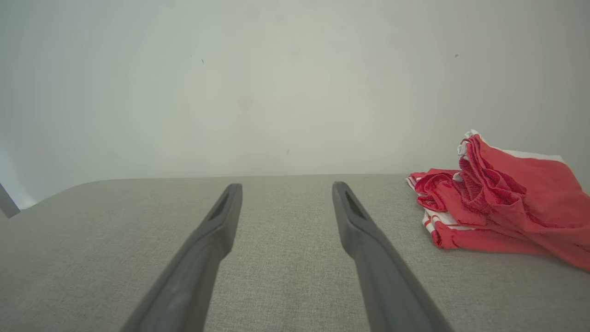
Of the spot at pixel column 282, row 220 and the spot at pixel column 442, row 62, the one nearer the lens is the spot at pixel column 282, row 220.
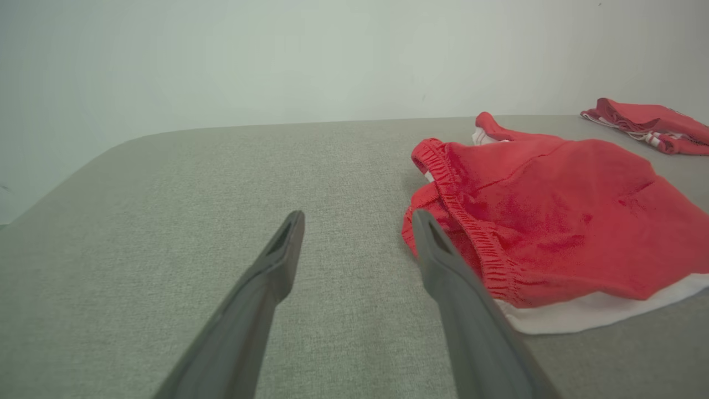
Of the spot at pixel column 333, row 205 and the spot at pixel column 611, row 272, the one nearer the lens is the spot at pixel column 611, row 272.
